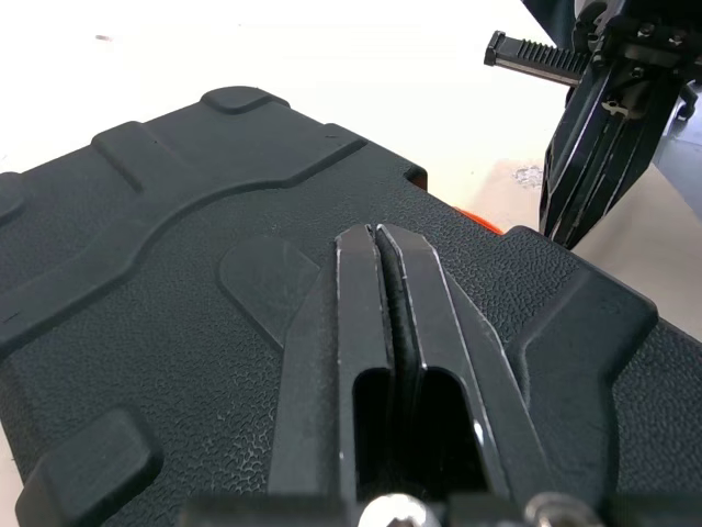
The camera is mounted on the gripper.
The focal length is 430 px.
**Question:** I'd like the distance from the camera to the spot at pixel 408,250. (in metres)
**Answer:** 0.077 m

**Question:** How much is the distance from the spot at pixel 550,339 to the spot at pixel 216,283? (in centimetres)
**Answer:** 9.0 cm

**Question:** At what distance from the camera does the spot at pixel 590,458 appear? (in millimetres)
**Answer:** 88 mm

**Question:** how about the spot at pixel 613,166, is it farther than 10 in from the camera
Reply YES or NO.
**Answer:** NO

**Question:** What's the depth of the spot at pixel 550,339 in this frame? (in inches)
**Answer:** 4.1 in

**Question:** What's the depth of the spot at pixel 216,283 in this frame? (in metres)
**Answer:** 0.123 m

